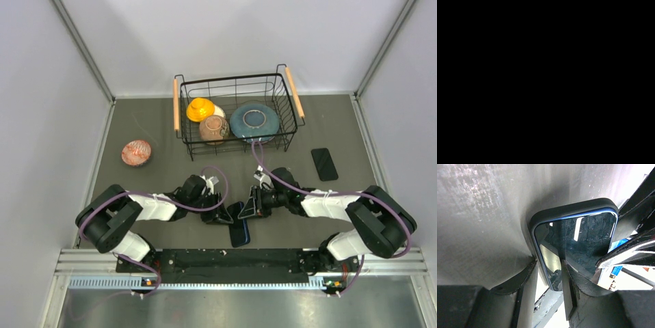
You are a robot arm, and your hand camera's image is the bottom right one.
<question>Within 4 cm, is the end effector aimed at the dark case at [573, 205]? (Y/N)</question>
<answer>N</answer>
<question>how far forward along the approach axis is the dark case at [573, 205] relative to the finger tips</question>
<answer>about 0.015 m</answer>
